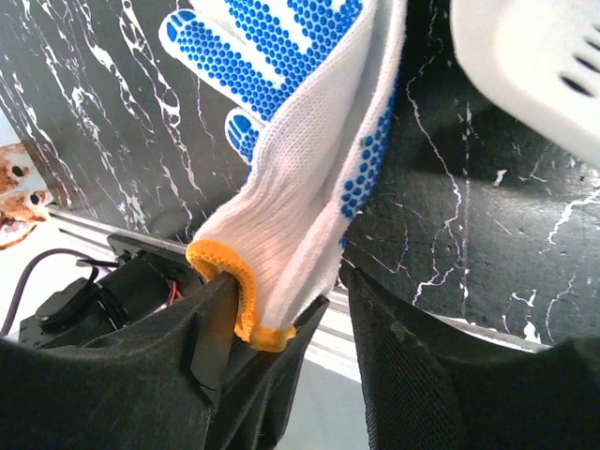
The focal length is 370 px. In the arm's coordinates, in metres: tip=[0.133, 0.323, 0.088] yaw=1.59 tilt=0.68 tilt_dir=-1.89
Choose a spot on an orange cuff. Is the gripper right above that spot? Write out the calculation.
Orange cuff: pixel (211, 257)
Going straight down, the gripper lands at: (382, 198)
Gap right in the image ≈ -0.019 m
Gap up in the image ≈ 0.018 m (measured in the arm's xy plane; from this camera angle, the point appears below the landing spot)
Image right, in the arm's axes = (cos(yaw), sin(yaw)) = (cos(1.59), sin(1.59)) = (-0.019, 1.000)
Image up, in the arm's axes = (-sin(yaw), cos(yaw)) = (-1.000, -0.019)
Move = gap right · image right + gap up · image up = -0.019 · (-0.019, 1.000) + 0.018 · (-1.000, -0.019) = (-0.018, -0.019) m
New position = tip + move = (0.133, 0.323) + (-0.018, -0.019) = (0.115, 0.304) m
Distance to move = √((-0.018)² + (-0.019)²) = 0.026 m
Lined up (within 0.02 m)? 0.026 ≥ 0.02, so no
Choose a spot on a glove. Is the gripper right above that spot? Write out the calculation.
Glove: pixel (332, 69)
Going straight down, the gripper lands at: (382, 198)
Gap right in the image ≈ -0.004 m
Gap up in the image ≈ 0.074 m
Image right, in the arm's axes = (cos(yaw), sin(yaw)) = (cos(1.59), sin(1.59)) = (-0.019, 1.000)
Image up, in the arm's axes = (-sin(yaw), cos(yaw)) = (-1.000, -0.019)
Move = gap right · image right + gap up · image up = -0.004 · (-0.019, 1.000) + 0.074 · (-1.000, -0.019) = (-0.074, -0.005) m
New position = tip + move = (0.133, 0.323) + (-0.074, -0.005) = (0.059, 0.318) m
Distance to move = √((-0.074)² + (-0.005)²) = 0.074 m
Lined up (within 0.02 m)? 0.074 ≥ 0.02, so no
